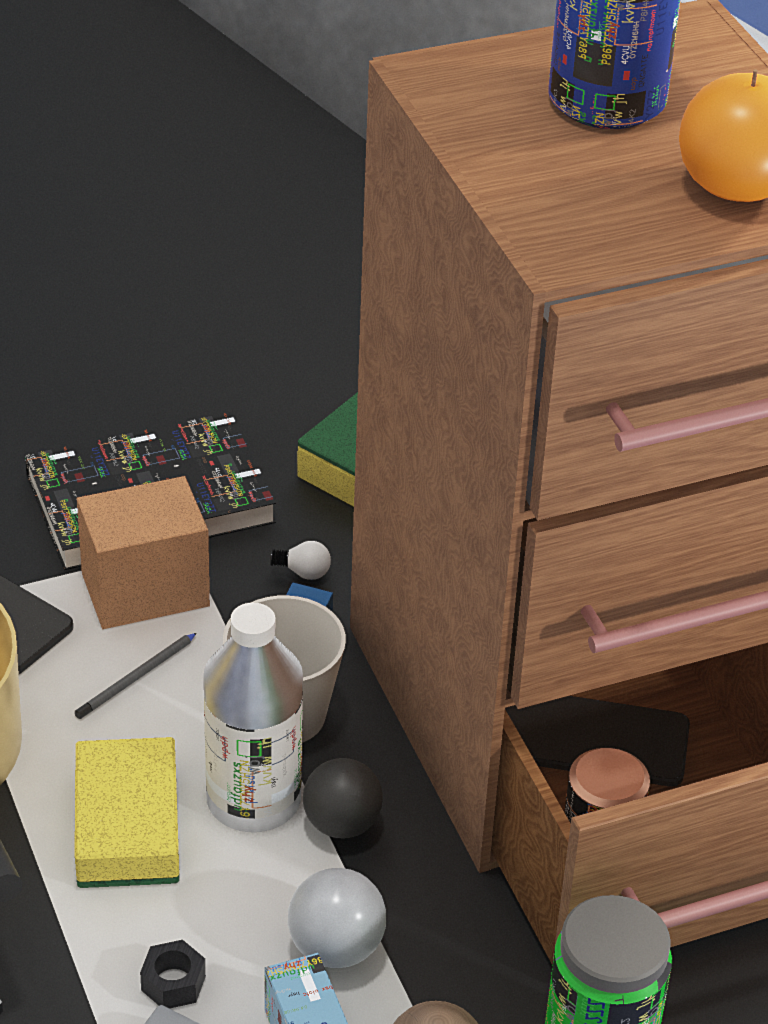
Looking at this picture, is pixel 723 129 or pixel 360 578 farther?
pixel 360 578

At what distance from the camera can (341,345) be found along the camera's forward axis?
2.129m

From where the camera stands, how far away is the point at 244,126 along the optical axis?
7.820 feet

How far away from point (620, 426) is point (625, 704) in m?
0.439

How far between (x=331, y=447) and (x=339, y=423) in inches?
1.23

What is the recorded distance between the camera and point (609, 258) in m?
1.377

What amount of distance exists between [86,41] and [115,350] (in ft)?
1.701

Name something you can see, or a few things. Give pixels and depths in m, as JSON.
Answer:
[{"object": "phone", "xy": [604, 727], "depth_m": 1.773}, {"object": "bulb", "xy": [304, 559], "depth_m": 1.885}]

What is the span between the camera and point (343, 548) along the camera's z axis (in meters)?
1.934

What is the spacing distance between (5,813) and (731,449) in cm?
59.8

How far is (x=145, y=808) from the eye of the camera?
1.679 meters

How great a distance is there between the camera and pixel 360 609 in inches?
71.96

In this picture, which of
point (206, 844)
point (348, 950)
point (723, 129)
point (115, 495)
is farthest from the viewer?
point (115, 495)

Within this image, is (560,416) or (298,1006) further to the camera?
(298,1006)

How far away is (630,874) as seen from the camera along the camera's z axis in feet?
5.121

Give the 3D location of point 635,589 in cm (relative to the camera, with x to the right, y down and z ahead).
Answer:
(16.1, 5.0, 153.2)

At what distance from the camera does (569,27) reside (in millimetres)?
1440

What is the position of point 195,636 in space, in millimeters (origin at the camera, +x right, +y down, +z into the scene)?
(-146, 96, 1854)
